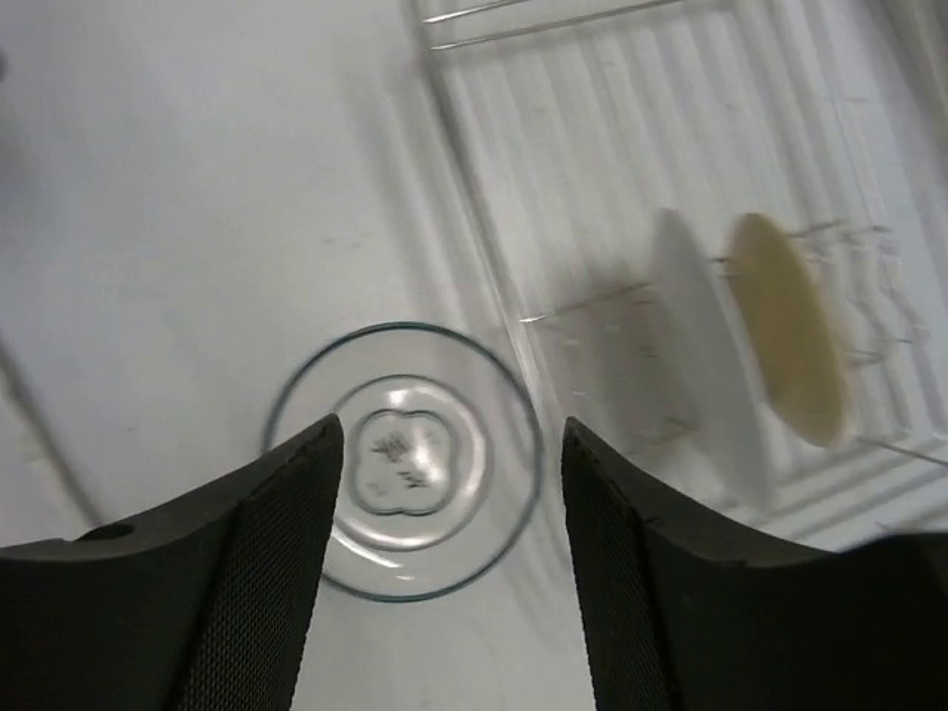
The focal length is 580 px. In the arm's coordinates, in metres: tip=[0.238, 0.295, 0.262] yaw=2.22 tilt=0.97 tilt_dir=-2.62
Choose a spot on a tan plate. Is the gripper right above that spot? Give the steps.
Tan plate: at (787, 326)
Where the gripper would land: (397, 415)
Gap right in the image ≈ 0.194 m
Gap up in the image ≈ 0.049 m
Image right, in the arm's axes = (cos(yaw), sin(yaw)) = (cos(2.22), sin(2.22)) = (-0.605, 0.797)
Image up, in the arm's axes = (-sin(yaw), cos(yaw)) = (-0.797, -0.605)
Move = gap right × image right + gap up × image up = 0.194 × (-0.605, 0.797) + 0.049 × (-0.797, -0.605) = (-0.156, 0.125) m
Goal = tip + move = (0.238, 0.295) + (-0.156, 0.125) = (0.082, 0.420) m
Length of the move = √((-0.156)² + 0.125²) = 0.200 m
Lined up (within 0.02 m)? 0.200 ≥ 0.02, so no
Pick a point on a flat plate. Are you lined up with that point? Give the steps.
Flat plate: at (399, 445)
Where the gripper would land: (397, 415)
Gap right in the image ≈ 0.001 m
Gap up in the image ≈ -0.021 m
Image right, in the arm's axes = (cos(yaw), sin(yaw)) = (cos(2.22), sin(2.22)) = (-0.605, 0.797)
Image up, in the arm's axes = (-sin(yaw), cos(yaw)) = (-0.797, -0.605)
Move = gap right × image right + gap up × image up = 0.001 × (-0.605, 0.797) + (-0.021) × (-0.797, -0.605) = (0.016, 0.014) m
Goal = tip + move = (0.238, 0.295) + (0.016, 0.014) = (0.254, 0.309) m
Length of the move = √(0.016² + 0.014²) = 0.021 m
Lined up (within 0.02 m)? 0.021 ≥ 0.02, so no
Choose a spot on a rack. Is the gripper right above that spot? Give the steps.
Rack: at (593, 89)
Where the gripper would land: (397, 415)
Gap right in the image ≈ 0.139 m
Gap up in the image ≈ 0.241 m
Image right, in the arm's axes = (cos(yaw), sin(yaw)) = (cos(2.22), sin(2.22)) = (-0.605, 0.797)
Image up, in the arm's axes = (-sin(yaw), cos(yaw)) = (-0.797, -0.605)
Move = gap right × image right + gap up × image up = 0.139 × (-0.605, 0.797) + 0.241 × (-0.797, -0.605) = (-0.276, -0.035) m
Goal = tip + move = (0.238, 0.295) + (-0.276, -0.035) = (-0.038, 0.260) m
Length of the move = √((-0.276)² + (-0.035)²) = 0.278 m
Lined up (within 0.02 m)? 0.278 ≥ 0.02, so no
